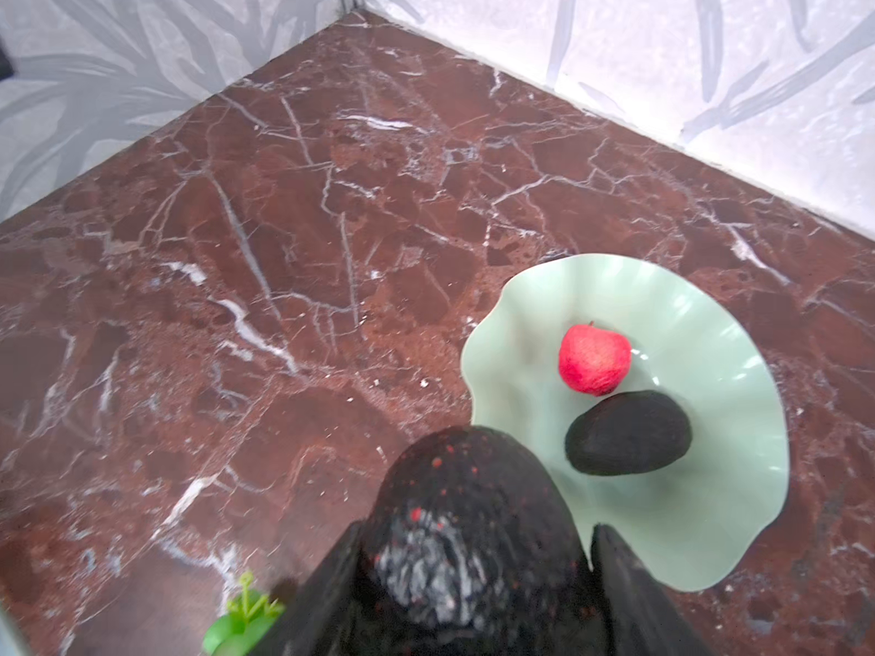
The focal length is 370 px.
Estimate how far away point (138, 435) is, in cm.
30.9
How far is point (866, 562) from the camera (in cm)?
27.6
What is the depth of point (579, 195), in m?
0.44
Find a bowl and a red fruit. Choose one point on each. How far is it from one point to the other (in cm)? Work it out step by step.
Bowl: pixel (690, 512), depth ≈ 25.4 cm
Red fruit: pixel (595, 350), depth ≈ 29.0 cm
Gap across the image ≈ 11.4 cm
Depth gap = 29.0 − 25.4 = 3.6 cm
Total distance = √(gap across the image² + depth gap²) = √(11.4² + 3.6²) = 12.0 cm
